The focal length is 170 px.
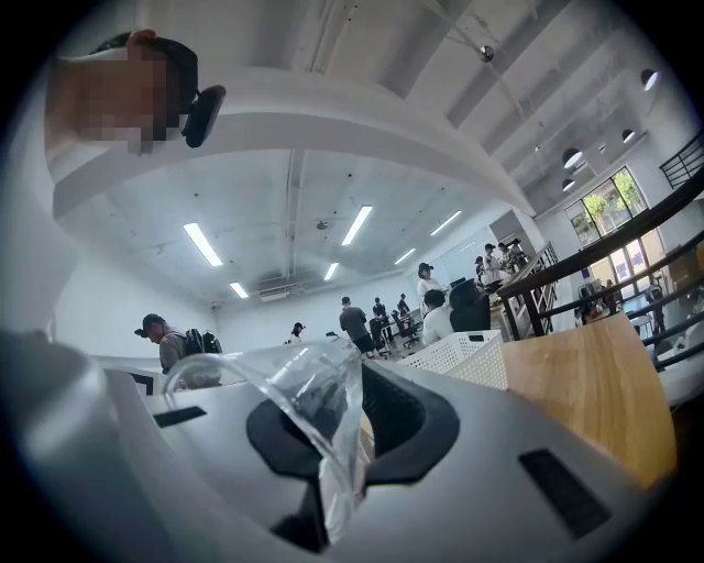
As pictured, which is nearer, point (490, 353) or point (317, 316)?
point (490, 353)

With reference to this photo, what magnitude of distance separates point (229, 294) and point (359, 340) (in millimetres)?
4441

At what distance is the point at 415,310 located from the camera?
5.33 metres

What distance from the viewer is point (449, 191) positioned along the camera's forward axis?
13.207ft

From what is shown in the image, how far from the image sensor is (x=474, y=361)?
0.36 meters

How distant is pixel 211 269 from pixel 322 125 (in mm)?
4258

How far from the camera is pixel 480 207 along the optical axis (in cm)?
405.1

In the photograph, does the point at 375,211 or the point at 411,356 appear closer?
the point at 411,356

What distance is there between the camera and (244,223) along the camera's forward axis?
260.1cm

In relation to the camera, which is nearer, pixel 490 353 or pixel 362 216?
pixel 490 353

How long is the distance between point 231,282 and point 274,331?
1.98m

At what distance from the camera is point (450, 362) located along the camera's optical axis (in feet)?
1.92

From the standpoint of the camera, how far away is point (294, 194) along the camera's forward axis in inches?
96.76

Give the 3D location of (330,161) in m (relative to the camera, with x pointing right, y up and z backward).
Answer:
(-0.425, 1.887, -2.313)

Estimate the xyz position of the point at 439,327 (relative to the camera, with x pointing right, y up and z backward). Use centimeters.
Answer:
(67.4, -39.6, -125.0)

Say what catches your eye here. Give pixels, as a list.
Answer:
- wooden table (593, 385)

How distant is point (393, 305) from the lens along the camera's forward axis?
5416 millimetres

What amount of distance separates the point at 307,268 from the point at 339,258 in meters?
1.08
